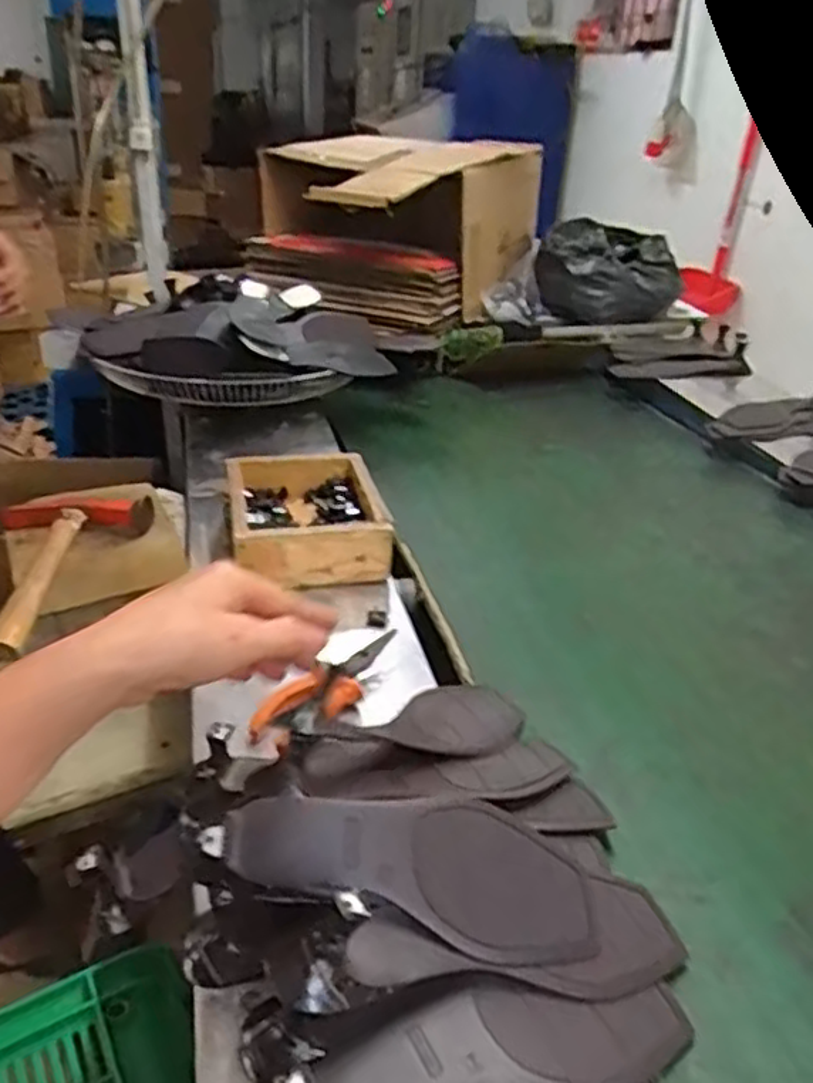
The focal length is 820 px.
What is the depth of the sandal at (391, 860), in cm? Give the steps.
Edge pixels: (225, 819), (598, 945)
Physical span: about 21.7 cm
Span in pixels = sqrt((598 - 225)^2 + (945 - 819)^2) = 394 px
Distance = focal length * physical span / span in pixels = 820 * 21.7 / 394 = 45.2 cm
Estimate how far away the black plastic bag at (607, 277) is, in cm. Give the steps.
Edge pixels: (533, 272), (680, 272)
Physical span: about 31.3 cm
Span in pixels = 680 - 533 = 147 px
Distance = focal length * physical span / span in pixels = 820 * 31.3 / 147 = 174.6 cm
